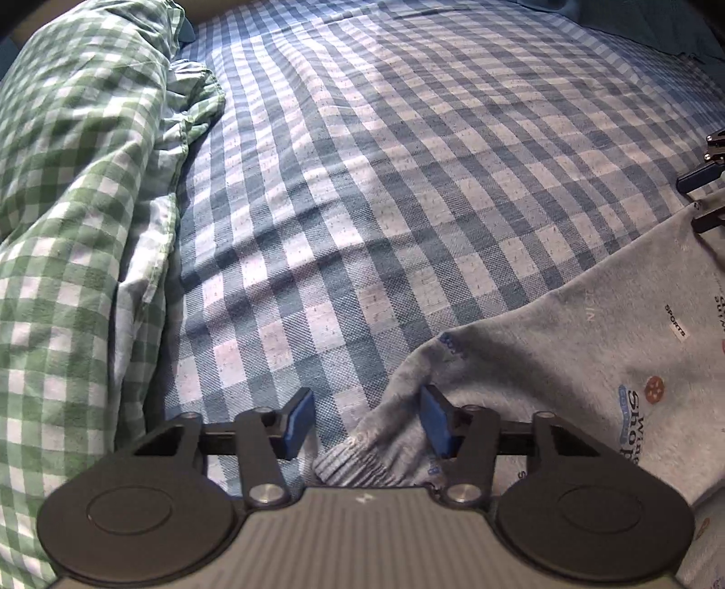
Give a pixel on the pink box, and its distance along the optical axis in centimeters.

I can't answer that: there isn't a pink box in the photo.

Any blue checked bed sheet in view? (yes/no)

Yes.

